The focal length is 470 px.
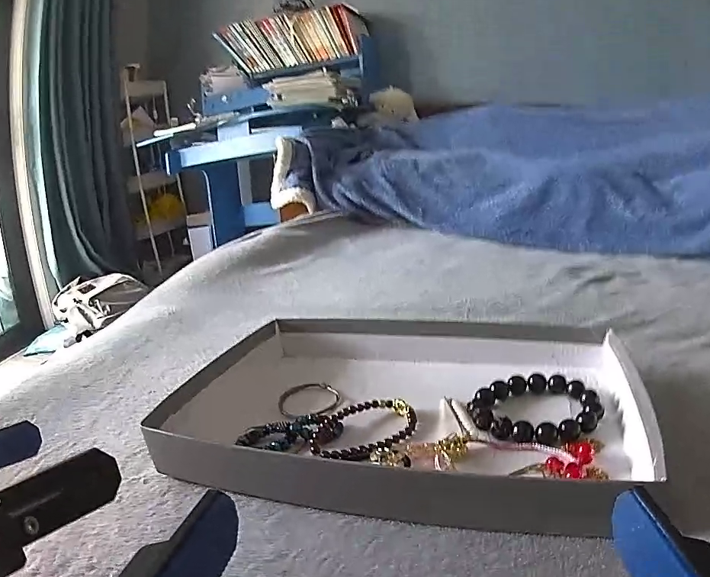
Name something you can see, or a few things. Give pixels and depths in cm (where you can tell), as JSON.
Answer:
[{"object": "grey shallow tray", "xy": [387, 491], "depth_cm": 20.2}, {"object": "silver ring", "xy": [311, 399]}, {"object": "dark red bead bracelet", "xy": [361, 452]}, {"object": "black bead bracelet", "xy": [537, 407]}]

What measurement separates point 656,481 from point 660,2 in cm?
187.3

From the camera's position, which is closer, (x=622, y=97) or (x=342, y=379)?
(x=342, y=379)

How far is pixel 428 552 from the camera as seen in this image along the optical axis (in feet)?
0.610

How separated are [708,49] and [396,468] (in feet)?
6.236

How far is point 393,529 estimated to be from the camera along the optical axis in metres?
0.204

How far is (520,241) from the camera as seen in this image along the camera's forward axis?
896mm

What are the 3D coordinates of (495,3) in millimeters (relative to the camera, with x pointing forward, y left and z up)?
(1494, -476, 1108)

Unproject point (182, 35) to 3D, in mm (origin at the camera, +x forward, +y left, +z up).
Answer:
(1999, 888, 1285)

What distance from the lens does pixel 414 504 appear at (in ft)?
0.655

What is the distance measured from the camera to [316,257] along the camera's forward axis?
2.648 feet

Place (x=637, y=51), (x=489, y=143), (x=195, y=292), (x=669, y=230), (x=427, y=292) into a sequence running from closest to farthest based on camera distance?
(x=427, y=292)
(x=195, y=292)
(x=669, y=230)
(x=489, y=143)
(x=637, y=51)

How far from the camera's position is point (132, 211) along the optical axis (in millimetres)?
2029

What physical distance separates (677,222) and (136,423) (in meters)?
0.921

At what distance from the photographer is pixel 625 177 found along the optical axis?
32.82 inches

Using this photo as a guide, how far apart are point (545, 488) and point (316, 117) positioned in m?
1.400

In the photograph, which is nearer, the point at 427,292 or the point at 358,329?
the point at 358,329

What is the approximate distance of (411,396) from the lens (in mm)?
328
